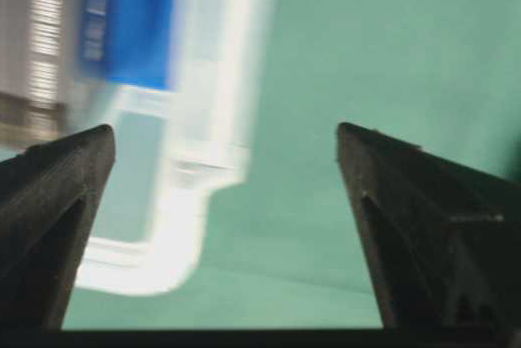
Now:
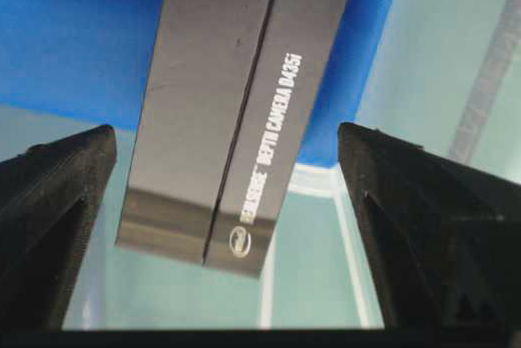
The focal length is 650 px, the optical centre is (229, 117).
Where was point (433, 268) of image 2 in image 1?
on the gripper
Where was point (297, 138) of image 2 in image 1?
[75, 31]
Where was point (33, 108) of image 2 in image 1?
out of view
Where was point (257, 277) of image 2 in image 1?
hidden
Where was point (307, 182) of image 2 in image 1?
[155, 103]
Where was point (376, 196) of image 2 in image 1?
on the gripper
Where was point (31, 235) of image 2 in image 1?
on the gripper
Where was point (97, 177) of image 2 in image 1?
on the gripper
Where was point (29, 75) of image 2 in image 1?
out of view
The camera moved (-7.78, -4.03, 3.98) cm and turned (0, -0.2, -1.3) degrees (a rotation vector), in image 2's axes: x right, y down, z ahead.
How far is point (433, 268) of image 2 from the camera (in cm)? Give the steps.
Match in image 1: it moves with the camera, so can't triangulate
Estimated depth ~ 11.0 cm
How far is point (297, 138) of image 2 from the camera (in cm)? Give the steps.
Match in image 1: (75, 31)
Lens distortion: small
Without the rotation = (75, 31) rotated by (0, 0.2, 1.3) degrees = (79, 28)
Parallax in x = 79 - 297 = -218 px
Pixels from centre = 79 - 229 = -150 px
Depth = (focal length * move right - pixels from centre * move ahead) / parallax = (650 * (-7.78) - (-150) * 3.98) / (-218) = (-5057 - (-597)) / (-218) = -4460 / (-218) = 20.5 cm
